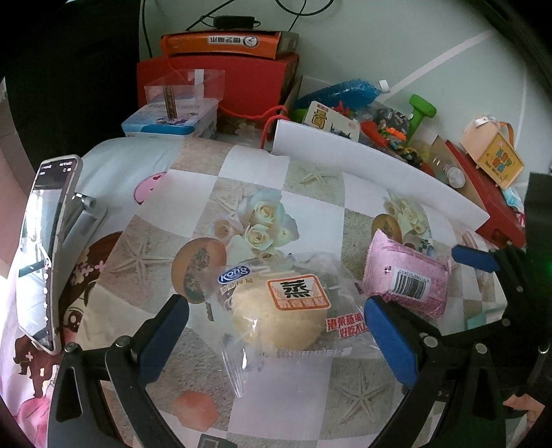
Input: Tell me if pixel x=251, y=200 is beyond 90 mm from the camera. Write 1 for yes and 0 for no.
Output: 1
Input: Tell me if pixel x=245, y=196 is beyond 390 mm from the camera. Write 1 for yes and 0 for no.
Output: 0
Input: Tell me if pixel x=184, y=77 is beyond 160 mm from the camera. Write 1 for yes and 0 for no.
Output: 1
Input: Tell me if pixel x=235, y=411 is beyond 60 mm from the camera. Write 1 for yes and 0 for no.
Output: 1
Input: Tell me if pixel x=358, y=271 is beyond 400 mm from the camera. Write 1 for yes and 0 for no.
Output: 0
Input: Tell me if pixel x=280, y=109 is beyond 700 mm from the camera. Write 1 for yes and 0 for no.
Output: 0
